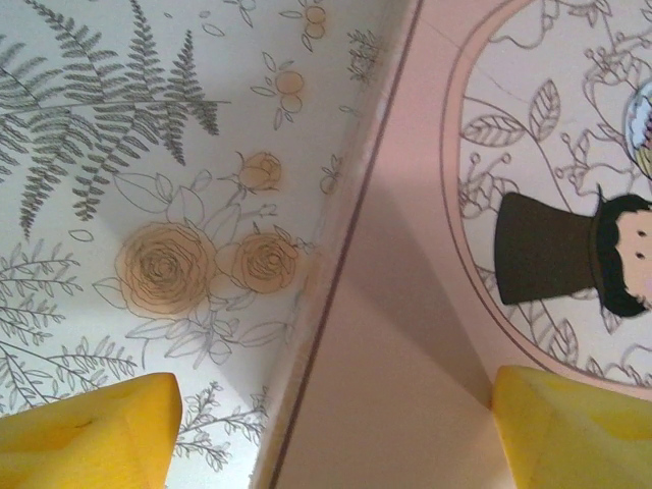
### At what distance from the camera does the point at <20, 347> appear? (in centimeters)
15.3 centimeters

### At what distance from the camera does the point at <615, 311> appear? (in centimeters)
10.1 centimeters

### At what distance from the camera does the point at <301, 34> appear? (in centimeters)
18.5 centimeters

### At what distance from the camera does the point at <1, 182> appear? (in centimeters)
15.8 centimeters

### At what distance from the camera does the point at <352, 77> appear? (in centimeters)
18.7 centimeters

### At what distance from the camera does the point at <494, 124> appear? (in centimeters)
10.0 centimeters

